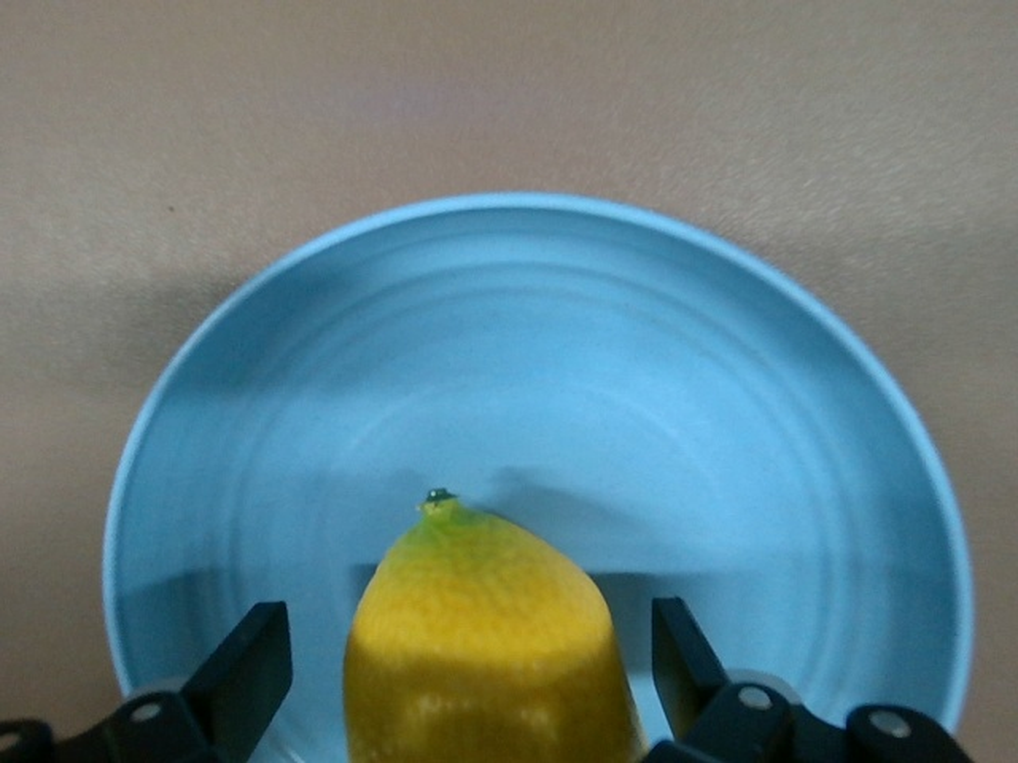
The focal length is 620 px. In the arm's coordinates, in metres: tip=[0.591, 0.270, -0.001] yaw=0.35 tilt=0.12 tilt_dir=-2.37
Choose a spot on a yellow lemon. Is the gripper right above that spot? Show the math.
Yellow lemon: at (477, 636)
Spot straight below the gripper: (475, 596)
Offset right in the picture ≈ 0.010 m
Offset up in the picture ≈ 0.021 m, after correcting for the viewing angle (in raw pixels, the point is below the landing spot)
Picture right, in the arm's axes = (cos(yaw), sin(yaw)) = (cos(0.35), sin(0.35)) = (0.939, 0.343)
Picture up, in the arm's axes = (-sin(yaw), cos(yaw)) = (-0.343, 0.939)
Move = offset right × picture right + offset up × picture up = 0.010 × (0.939, 0.343) + 0.021 × (-0.343, 0.939) = (0.002, 0.023) m
Goal = tip + move = (0.591, 0.270) + (0.002, 0.023) = (0.593, 0.293) m
Distance to move = √(0.002² + 0.023²) = 0.023 m
Lined up (within 0.02 m)? 0.023 ≥ 0.02, so no
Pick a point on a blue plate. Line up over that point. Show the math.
Blue plate: at (637, 398)
Spot straight below the gripper: (475, 596)
Offset right in the picture ≈ 0.042 m
Offset up in the picture ≈ 0.057 m
Picture right, in the arm's axes = (cos(yaw), sin(yaw)) = (cos(0.35), sin(0.35)) = (0.939, 0.343)
Picture up, in the arm's axes = (-sin(yaw), cos(yaw)) = (-0.343, 0.939)
Move = offset right × picture right + offset up × picture up = 0.042 × (0.939, 0.343) + 0.057 × (-0.343, 0.939) = (0.020, 0.068) m
Goal = tip + move = (0.591, 0.270) + (0.020, 0.068) = (0.611, 0.338) m
Distance to move = √(0.020² + 0.068²) = 0.071 m
Lined up to begin with (within 0.02 m)? 0.071 ≥ 0.02, so no
